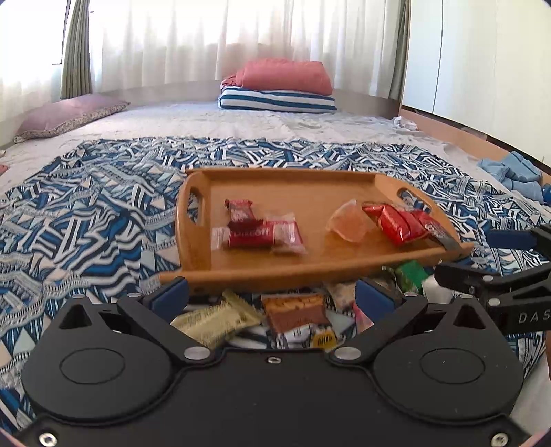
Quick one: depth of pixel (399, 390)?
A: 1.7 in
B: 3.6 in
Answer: A
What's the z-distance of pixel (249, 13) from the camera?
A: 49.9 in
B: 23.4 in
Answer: A
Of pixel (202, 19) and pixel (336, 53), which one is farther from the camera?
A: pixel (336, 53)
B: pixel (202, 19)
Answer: A
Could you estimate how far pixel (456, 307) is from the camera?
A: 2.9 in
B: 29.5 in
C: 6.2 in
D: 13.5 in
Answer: A
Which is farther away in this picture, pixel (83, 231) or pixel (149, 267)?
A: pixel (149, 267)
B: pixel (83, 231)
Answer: B
